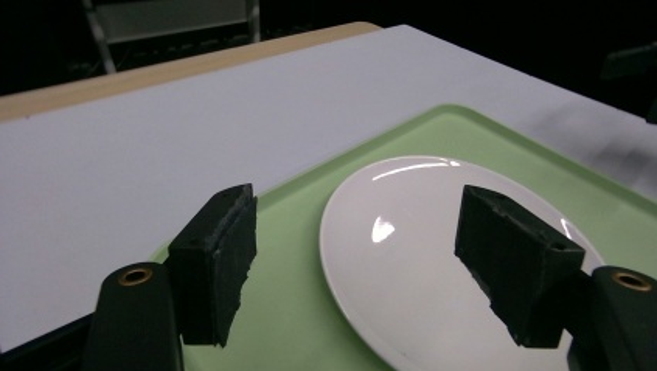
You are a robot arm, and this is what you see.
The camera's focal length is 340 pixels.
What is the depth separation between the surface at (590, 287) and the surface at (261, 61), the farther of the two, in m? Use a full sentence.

Relative to the surface at (590, 287), the surface at (261, 61) is further back by 0.402 m.

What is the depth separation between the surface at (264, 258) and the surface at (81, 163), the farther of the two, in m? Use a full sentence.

Relative to the surface at (264, 258), the surface at (81, 163) is further back by 0.055 m.

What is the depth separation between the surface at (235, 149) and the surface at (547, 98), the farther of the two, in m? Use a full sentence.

Relative to the surface at (235, 149), the surface at (547, 98) is further back by 0.147 m.

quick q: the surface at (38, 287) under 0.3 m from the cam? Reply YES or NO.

YES

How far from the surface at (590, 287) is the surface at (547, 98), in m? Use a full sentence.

The estimated distance from the surface at (590, 287) to the surface at (547, 98) is 0.505 m.

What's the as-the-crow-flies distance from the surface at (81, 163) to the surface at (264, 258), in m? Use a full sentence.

The distance separating the surface at (81, 163) and the surface at (264, 258) is roughly 0.192 m.

